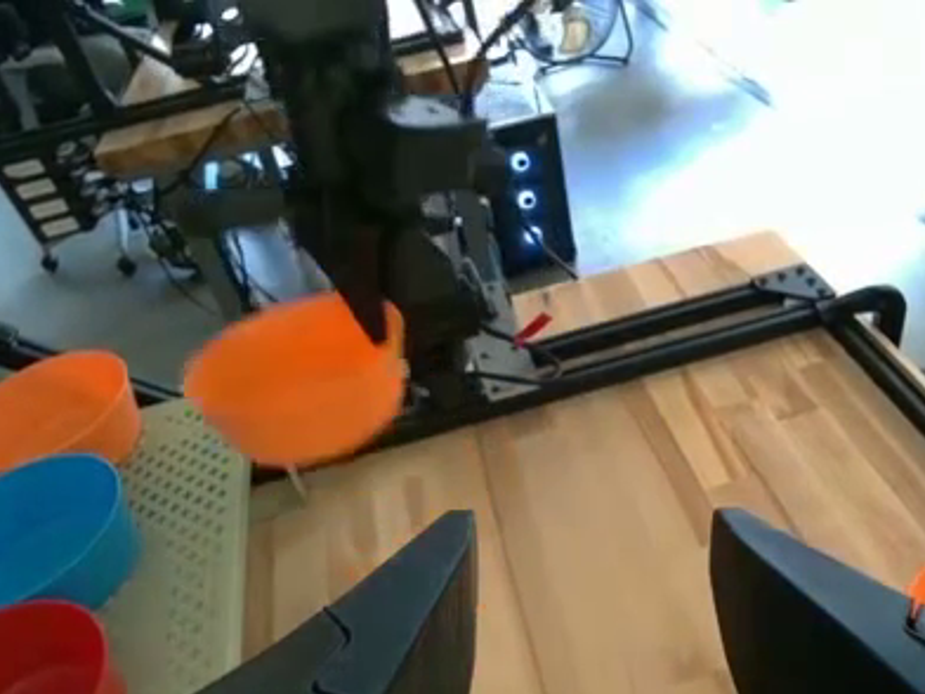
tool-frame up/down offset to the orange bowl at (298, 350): 6.3 cm down.
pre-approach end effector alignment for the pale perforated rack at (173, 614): 21.9 cm to the left and 19.9 cm down.
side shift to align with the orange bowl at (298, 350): 15.2 cm to the left.
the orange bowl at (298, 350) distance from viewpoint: 44.9 cm.
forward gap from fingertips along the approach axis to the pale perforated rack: 27.2 cm.
